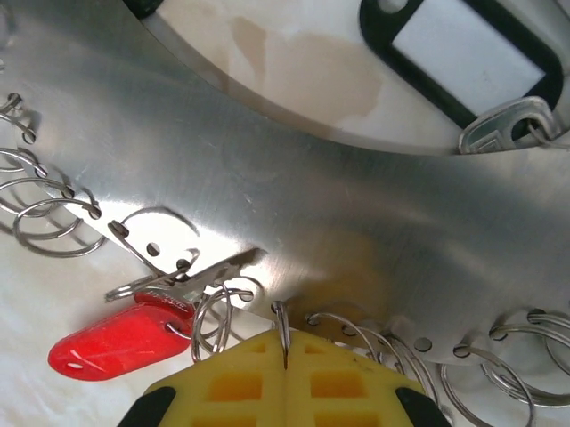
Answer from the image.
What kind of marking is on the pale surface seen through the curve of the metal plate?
Brownish, stain-like patches

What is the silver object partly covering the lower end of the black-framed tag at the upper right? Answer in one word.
Key

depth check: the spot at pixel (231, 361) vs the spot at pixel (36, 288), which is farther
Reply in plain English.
I think the spot at pixel (36, 288).

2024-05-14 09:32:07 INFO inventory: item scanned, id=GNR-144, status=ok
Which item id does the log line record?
GNR-144

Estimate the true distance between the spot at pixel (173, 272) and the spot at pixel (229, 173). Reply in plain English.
1.4 inches or so.

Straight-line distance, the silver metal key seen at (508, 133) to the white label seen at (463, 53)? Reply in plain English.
Somewhere around 0.8 inches.

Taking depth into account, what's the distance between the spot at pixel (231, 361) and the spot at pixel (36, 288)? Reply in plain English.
About 3.3 inches, straight-line.

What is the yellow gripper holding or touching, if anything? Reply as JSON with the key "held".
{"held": "metal ring"}

